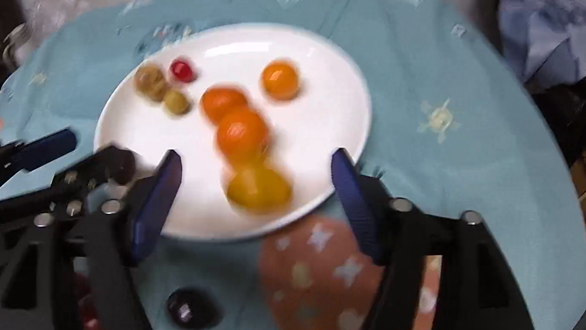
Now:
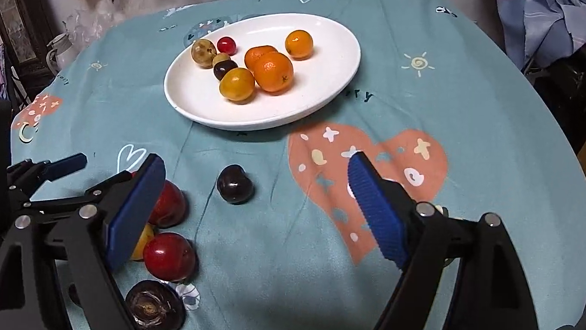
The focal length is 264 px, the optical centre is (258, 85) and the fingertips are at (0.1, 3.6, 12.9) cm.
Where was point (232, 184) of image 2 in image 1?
[184, 314]
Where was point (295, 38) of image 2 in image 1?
[275, 71]
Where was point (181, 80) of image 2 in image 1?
[120, 122]
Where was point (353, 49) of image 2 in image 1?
[358, 99]
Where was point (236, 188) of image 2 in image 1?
[189, 320]
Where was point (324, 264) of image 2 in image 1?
out of view
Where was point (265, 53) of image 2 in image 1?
[232, 104]
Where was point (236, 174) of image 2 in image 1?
[189, 301]
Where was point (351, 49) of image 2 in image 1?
[355, 98]
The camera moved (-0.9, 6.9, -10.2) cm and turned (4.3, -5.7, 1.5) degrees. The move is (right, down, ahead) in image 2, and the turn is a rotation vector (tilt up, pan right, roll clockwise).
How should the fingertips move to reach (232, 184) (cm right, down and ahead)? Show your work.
Match in image 1: (184, 314)
Lens distortion: too large to triangulate
Depth by eye ≈ 20.4 cm
Right of the camera ≈ -2.1 cm
Down from the camera ≈ 8.1 cm
Offset = (right, down, depth) − fingertips = (-2.1, 8.1, 20.4) − (0.1, 3.6, 12.9) = (-2.2, 4.5, 7.5) cm
Between the fingers? no
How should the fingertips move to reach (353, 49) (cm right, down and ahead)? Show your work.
Match in image 1: (358, 99)
Lens distortion: small
With the camera's turn undone = (358, 99) rotated by (-4.3, 5.7, -1.5) degrees = (391, 117)
Parallax in y = 117 − 49 = 68 px
Pixels from centre = 117 − 85 = 32 px
Depth = (focal length × move down − pixels from centre × move ahead) / parallax = (264 × 6.9 − 32 × (-10.2)) / 68 = (1821.6 − (-326.4)) / 68 = 2148 / 68 = 31.6 cm
Right of the camera ≈ 12.0 cm
Down from the camera ≈ -4.5 cm
Offset = (right, down, depth) − fingertips = (12.0, -4.5, 31.6) − (0.1, 3.6, 12.9) = (11.9, -8.1, 18.7) cm
Between the fingers? no
